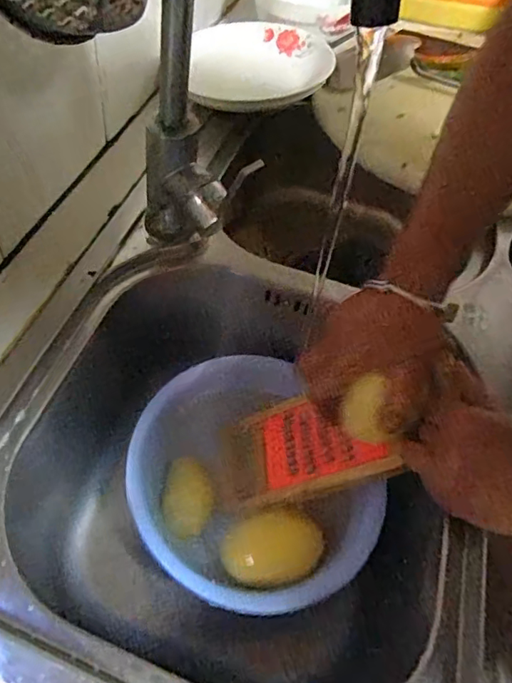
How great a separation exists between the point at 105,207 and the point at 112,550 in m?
0.435

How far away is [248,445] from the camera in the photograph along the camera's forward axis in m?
0.523

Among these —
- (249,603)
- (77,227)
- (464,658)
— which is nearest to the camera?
(464,658)

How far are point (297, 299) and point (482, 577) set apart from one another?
25.2 cm

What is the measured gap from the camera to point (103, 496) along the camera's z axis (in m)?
0.514

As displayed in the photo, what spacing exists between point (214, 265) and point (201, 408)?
14.2 cm

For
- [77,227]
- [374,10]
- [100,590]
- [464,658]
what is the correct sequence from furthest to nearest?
[77,227]
[100,590]
[464,658]
[374,10]

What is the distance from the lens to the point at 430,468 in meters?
0.372

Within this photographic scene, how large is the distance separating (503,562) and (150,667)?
226 millimetres

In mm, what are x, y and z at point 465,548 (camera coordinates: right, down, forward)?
(131, 131, 372)

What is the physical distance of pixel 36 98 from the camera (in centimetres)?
39.8

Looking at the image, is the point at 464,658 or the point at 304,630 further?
the point at 304,630

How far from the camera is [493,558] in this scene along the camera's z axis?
0.366 meters

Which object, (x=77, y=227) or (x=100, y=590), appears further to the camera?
(x=77, y=227)

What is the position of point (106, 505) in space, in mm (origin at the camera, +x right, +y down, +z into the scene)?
(-148, 156, 512)

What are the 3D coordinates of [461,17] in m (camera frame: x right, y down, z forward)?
(0.280, -0.453, 0.735)

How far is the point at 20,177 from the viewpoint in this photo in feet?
1.345

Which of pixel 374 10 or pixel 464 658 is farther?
pixel 464 658

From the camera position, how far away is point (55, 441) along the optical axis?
50.0cm

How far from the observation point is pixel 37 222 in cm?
45.8

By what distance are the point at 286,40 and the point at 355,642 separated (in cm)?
65.4

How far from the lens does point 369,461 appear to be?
437mm

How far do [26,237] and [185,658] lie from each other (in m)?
0.389
